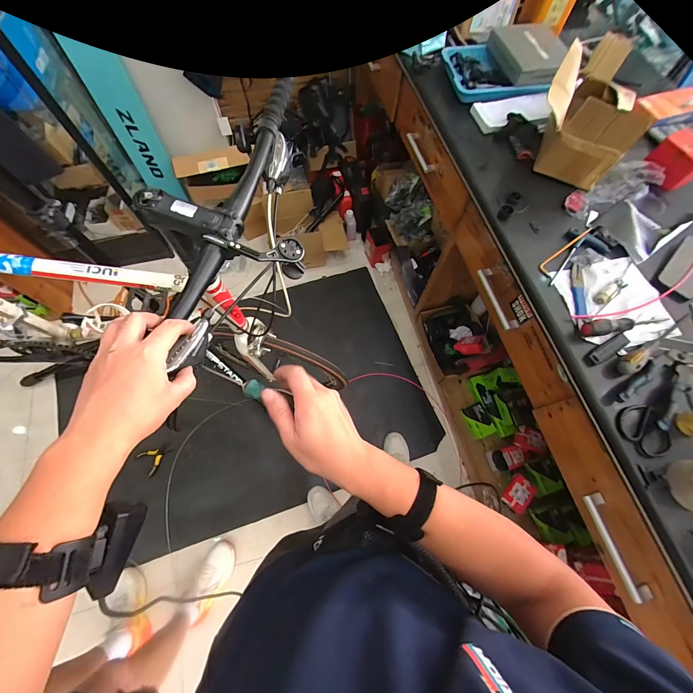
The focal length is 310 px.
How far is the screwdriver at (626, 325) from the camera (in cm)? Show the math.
Edge pixels: (578, 329), (665, 320)
True size across the view: about 16.9 cm
Apparent size = sqrt((665 - 578)^2 + (329 - 320)^2) = 87 px
Distance from the camera = focal length * true size / apparent size = 310 * 16.9 / 87 = 60.2 cm
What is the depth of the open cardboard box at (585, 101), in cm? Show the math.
Edge pixels: (578, 38), (579, 188)
True size across the view: about 35.5 cm
Apparent size = sqrt((579 - 578)^2 + (188 - 38)^2) = 150 px
Distance from the camera = focal length * true size / apparent size = 310 * 35.5 / 150 = 73.4 cm
